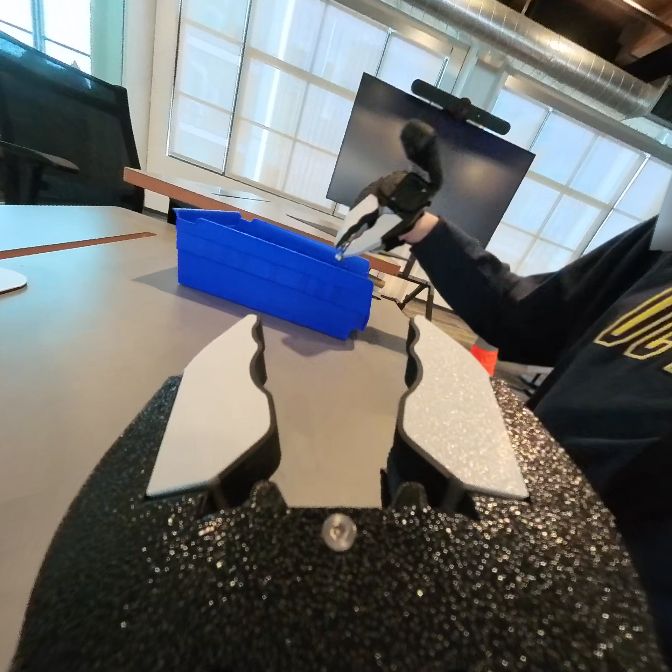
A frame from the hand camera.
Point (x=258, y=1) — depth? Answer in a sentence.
The camera is 3.05 m from point (x=258, y=1).

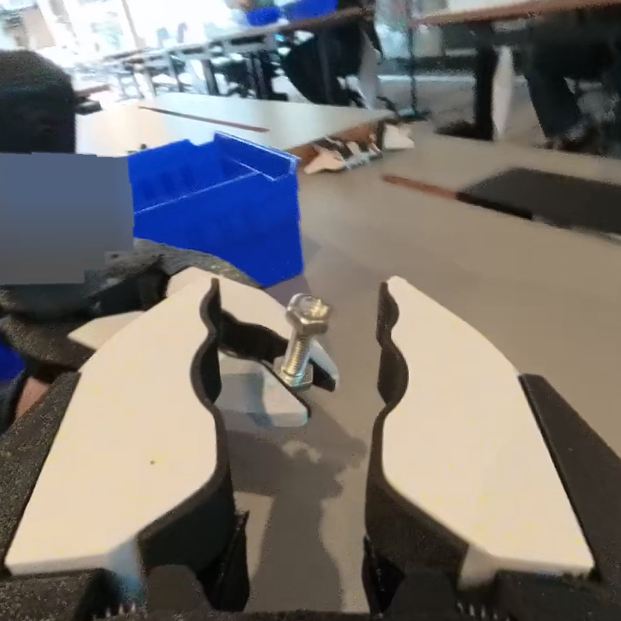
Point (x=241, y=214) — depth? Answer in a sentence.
The camera is 0.38 m from point (x=241, y=214).

